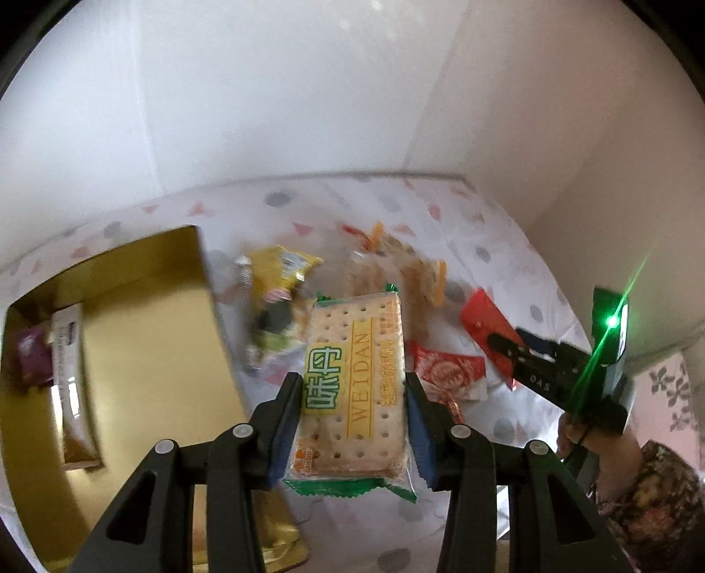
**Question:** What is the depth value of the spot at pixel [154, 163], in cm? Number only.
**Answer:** 23.2

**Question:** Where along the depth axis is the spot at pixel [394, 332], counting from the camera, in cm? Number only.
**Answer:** 12.1

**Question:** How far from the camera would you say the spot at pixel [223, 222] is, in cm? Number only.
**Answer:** 27.1

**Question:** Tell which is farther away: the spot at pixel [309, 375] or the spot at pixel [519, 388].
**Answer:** spot at pixel [519, 388]

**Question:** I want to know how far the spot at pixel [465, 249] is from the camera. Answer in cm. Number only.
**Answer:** 34.0

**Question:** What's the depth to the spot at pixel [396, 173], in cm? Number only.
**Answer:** 41.9

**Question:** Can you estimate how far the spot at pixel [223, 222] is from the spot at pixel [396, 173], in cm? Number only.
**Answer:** 29.7

